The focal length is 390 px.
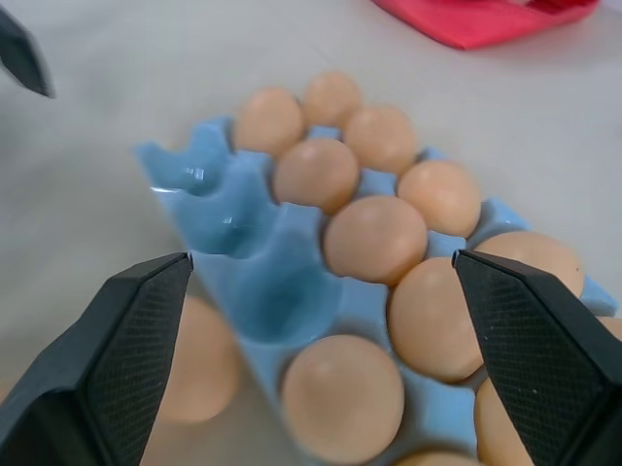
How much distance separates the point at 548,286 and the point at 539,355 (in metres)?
0.013

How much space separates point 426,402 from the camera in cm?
13.2

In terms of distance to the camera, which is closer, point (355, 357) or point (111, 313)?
point (111, 313)

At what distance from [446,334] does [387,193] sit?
0.246 feet

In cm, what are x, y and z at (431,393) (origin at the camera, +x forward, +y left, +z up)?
(13.4, -4.4, -5.7)

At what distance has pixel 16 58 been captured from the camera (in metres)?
0.195

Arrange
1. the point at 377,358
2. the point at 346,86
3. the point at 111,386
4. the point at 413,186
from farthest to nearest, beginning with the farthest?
the point at 346,86 → the point at 413,186 → the point at 377,358 → the point at 111,386

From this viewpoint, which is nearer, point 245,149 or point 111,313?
point 111,313

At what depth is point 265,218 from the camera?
0.646 feet

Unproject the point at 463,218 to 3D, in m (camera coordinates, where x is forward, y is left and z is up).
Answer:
(0.180, -0.074, 0.006)

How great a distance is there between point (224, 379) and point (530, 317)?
0.102 metres

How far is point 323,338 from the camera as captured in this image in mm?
144

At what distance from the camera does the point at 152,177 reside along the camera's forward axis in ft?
0.684

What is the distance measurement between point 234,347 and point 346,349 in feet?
0.133

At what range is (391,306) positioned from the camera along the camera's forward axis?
6.20 inches

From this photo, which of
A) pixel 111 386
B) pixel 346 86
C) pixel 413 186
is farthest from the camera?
pixel 346 86

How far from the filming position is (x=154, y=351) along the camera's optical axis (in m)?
0.076

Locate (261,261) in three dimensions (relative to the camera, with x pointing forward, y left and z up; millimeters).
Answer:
(167, 19, -13)

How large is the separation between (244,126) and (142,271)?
0.499 feet

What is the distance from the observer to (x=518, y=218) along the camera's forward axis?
0.185 meters

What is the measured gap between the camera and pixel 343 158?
7.55 inches

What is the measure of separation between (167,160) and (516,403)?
203 mm
